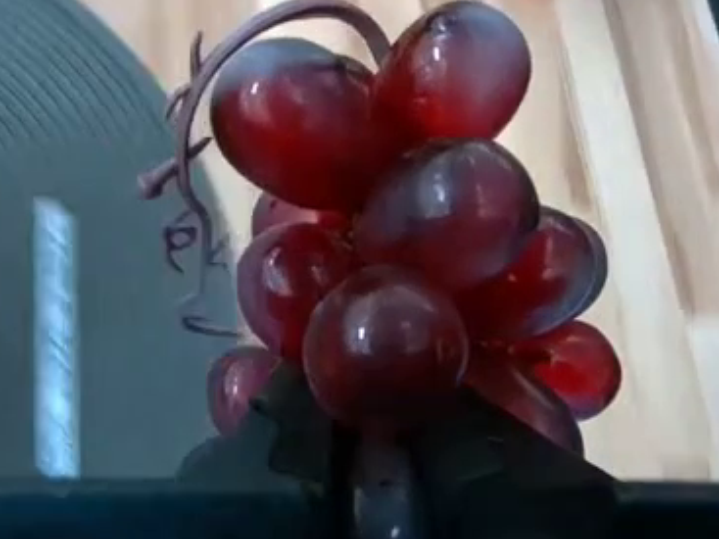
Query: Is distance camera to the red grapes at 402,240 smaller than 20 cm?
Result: Yes
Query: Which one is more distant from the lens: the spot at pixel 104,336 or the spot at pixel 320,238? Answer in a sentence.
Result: The more distant is the spot at pixel 104,336.
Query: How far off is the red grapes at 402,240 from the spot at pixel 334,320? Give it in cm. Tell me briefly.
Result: Roughly 1.6 cm in a straight line.
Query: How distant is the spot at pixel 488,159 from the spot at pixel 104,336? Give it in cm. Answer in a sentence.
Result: They're about 17.9 cm apart.
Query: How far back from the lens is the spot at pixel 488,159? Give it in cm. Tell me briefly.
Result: Around 8.8 cm.
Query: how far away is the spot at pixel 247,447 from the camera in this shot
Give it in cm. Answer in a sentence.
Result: I'd say 6.4 cm.
